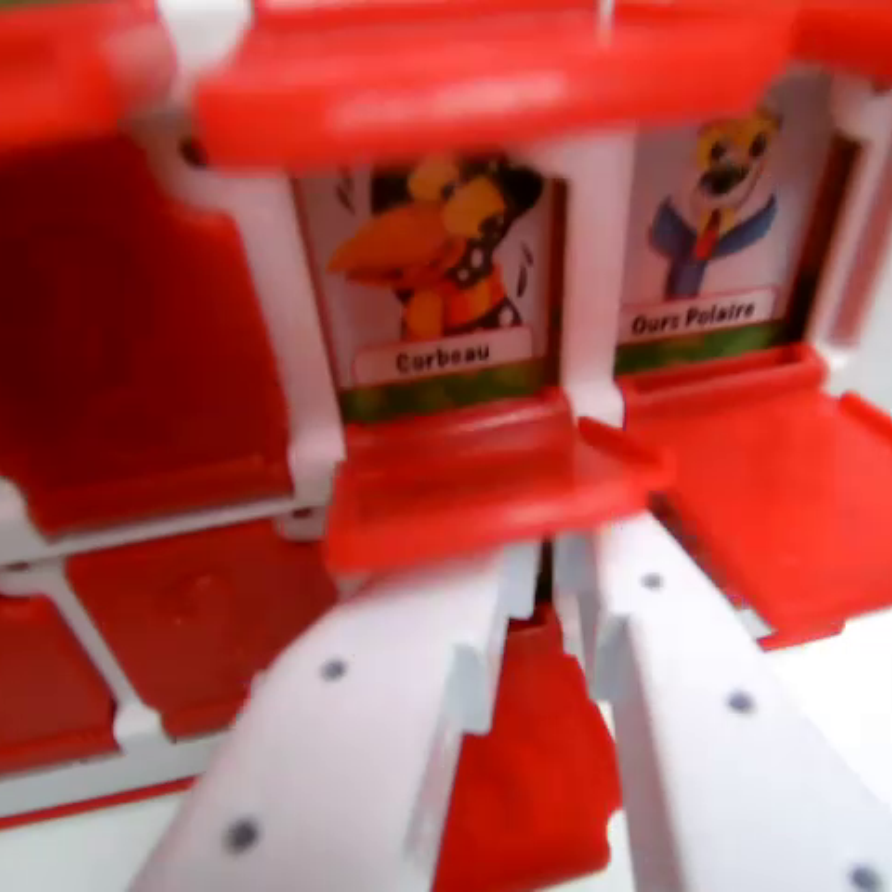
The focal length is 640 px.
Query: What size is the red flap board located at 459,482 along its longest edge? Answer in millimeters.
Result: Roughly 31mm.
Query: What is the depth value of the red flap board located at 459,482? Answer in millimeters.
Result: I'd estimate 65mm.
